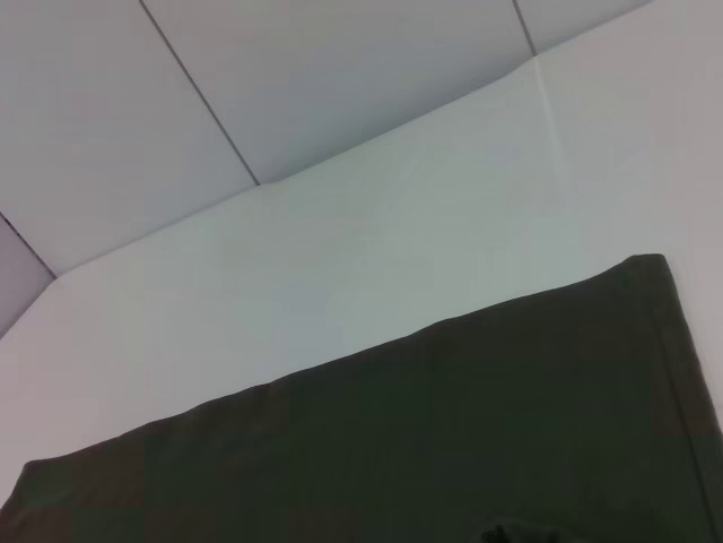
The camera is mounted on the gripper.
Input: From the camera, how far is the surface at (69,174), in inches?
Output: That's 37.7in.
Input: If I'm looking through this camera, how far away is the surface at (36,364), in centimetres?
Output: The surface at (36,364) sits about 80.3cm away.
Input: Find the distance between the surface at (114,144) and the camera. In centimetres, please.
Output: Its depth is about 91.9cm.
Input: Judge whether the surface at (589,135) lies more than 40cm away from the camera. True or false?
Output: true
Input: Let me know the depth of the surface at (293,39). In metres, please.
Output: I'd estimate 0.804m.
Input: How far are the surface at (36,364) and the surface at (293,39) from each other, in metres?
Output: Roughly 0.482m in a straight line.
